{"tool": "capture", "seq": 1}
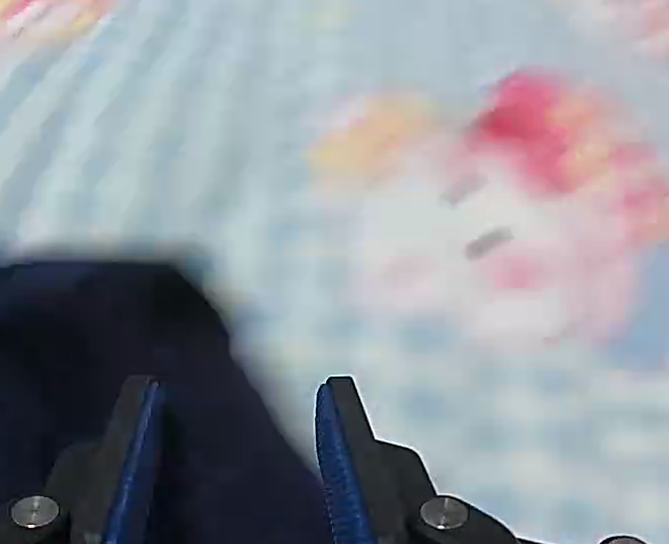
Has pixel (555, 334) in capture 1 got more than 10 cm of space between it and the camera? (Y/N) Y
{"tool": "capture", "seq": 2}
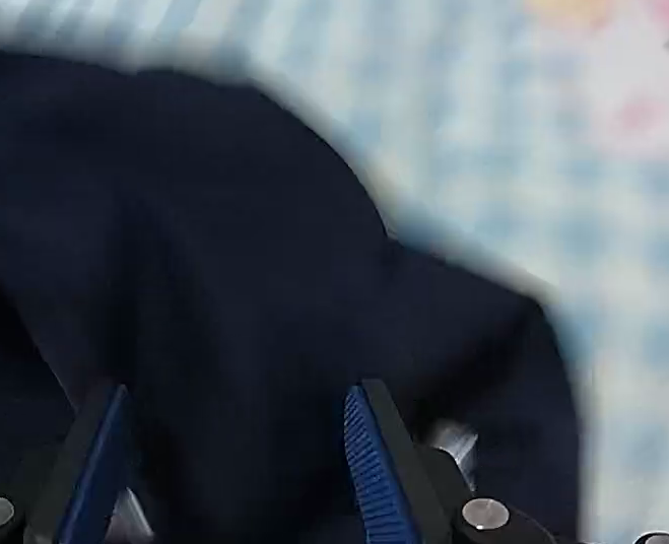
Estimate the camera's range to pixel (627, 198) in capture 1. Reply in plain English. Estimated at 31 cm.
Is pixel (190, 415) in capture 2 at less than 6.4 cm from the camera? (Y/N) N
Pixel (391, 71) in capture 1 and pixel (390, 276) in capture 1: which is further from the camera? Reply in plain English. Pixel (391, 71) in capture 1 is the farther one.
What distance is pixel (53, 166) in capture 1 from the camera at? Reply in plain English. It's about 23 cm away.
